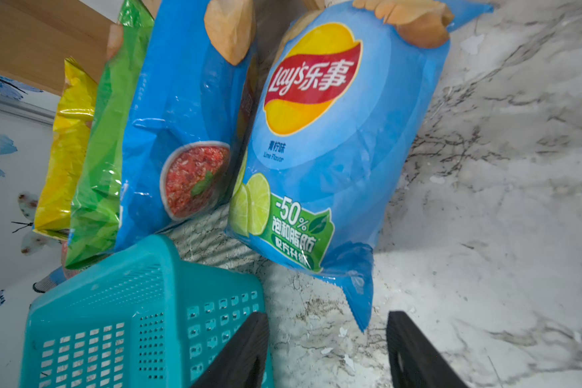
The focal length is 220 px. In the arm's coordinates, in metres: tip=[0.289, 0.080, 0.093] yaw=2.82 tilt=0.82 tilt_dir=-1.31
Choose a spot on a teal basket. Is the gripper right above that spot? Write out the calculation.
Teal basket: at (131, 329)
Where the gripper would land: (358, 305)
Gap right in the image ≈ -0.384 m
Gap up in the image ≈ -0.087 m
Image right, in the arm's axes = (cos(yaw), sin(yaw)) = (cos(2.82), sin(2.82)) = (-0.949, 0.316)
Image up, in the arm's axes = (-sin(yaw), cos(yaw)) = (-0.316, -0.949)
Move = gap right × image right + gap up × image up = -0.384 × (-0.949, 0.316) + (-0.087) × (-0.316, -0.949) = (0.392, -0.039) m
New position = tip + move = (0.289, 0.080) + (0.392, -0.039) = (0.681, 0.041) m
Distance to move = √(0.392² + (-0.039)²) = 0.394 m
Lined up (within 0.02 m)? 0.394 ≥ 0.02, so no
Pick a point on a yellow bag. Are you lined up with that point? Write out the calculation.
Yellow bag: at (76, 107)
Where the gripper would land: (358, 305)
Gap right in the image ≈ -0.317 m
Gap up in the image ≈ 0.177 m
Image right, in the arm's axes = (cos(yaw), sin(yaw)) = (cos(2.82), sin(2.82)) = (-0.949, 0.316)
Image up, in the arm's axes = (-sin(yaw), cos(yaw)) = (-0.316, -0.949)
Move = gap right × image right + gap up × image up = -0.317 × (-0.949, 0.316) + 0.177 × (-0.316, -0.949) = (0.245, -0.268) m
New position = tip + move = (0.289, 0.080) + (0.245, -0.268) = (0.534, -0.188) m
Distance to move = √(0.245² + (-0.268)²) = 0.363 m
Lined up (within 0.02 m)? 0.363 ≥ 0.02, so no
